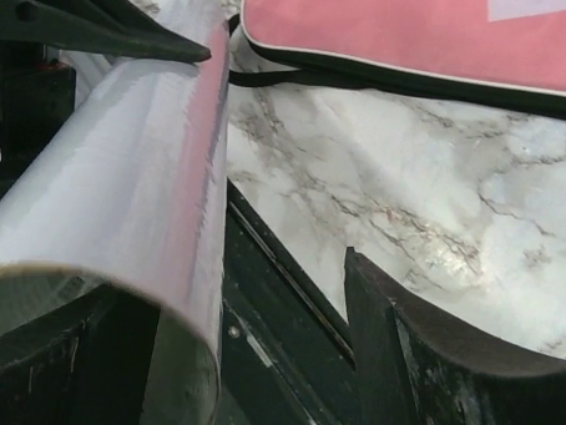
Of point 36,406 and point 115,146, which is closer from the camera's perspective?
point 36,406

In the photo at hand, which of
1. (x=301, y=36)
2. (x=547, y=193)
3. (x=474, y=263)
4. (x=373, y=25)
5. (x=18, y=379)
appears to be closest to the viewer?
(x=18, y=379)

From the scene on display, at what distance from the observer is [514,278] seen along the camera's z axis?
33.1 cm

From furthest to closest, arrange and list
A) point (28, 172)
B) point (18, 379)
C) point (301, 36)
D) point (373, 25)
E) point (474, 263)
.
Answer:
point (301, 36)
point (373, 25)
point (474, 263)
point (28, 172)
point (18, 379)

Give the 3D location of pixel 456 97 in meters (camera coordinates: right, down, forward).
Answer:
(0.124, -0.082, 0.349)

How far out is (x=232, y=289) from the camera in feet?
1.58

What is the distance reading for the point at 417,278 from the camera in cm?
37.2

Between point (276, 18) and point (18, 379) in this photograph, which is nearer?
point (18, 379)

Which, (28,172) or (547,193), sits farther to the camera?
(547,193)

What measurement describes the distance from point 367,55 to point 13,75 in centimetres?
25.2

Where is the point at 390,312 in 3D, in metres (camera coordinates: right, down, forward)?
(0.021, 0.019, 0.096)

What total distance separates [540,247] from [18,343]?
12.65 inches

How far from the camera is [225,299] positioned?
48.5 cm

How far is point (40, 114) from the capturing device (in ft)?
0.83

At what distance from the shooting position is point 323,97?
42.3 centimetres

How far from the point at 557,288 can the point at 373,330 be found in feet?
0.86

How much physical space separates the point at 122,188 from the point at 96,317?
0.116ft

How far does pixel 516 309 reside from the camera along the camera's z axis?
1.084 feet

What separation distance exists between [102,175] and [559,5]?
1.006 feet

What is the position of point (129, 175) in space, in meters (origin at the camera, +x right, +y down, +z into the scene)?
(-0.040, -0.010, 0.125)

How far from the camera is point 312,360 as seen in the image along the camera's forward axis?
0.43 meters

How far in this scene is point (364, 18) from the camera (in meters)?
0.38

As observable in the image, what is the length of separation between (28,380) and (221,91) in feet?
0.62
